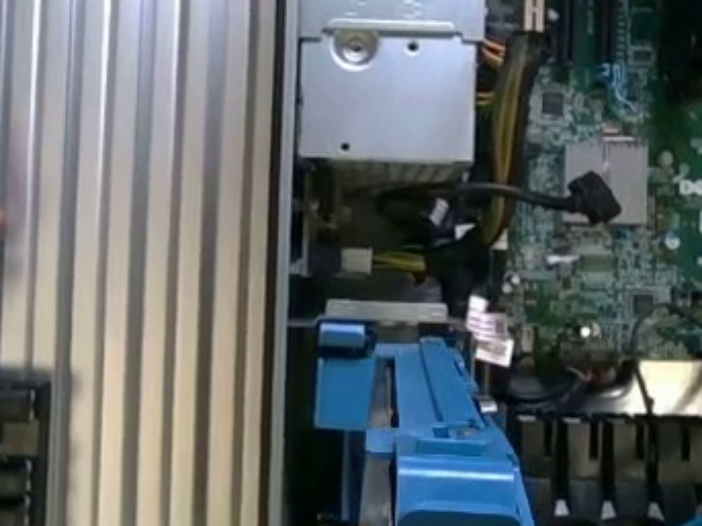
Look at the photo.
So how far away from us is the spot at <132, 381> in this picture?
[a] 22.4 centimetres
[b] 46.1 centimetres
b
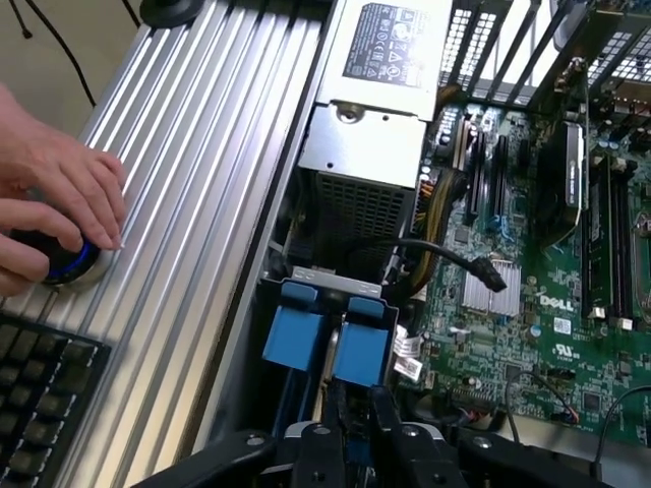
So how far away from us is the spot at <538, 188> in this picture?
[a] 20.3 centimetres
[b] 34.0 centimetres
b
